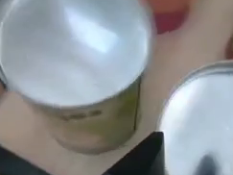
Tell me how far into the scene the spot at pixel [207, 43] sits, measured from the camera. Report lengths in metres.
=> 0.37
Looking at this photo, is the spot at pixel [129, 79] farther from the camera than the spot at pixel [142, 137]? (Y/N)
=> N
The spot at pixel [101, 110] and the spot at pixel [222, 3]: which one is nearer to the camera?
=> spot at pixel [101, 110]
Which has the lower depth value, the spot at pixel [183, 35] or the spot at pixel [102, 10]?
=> spot at pixel [102, 10]
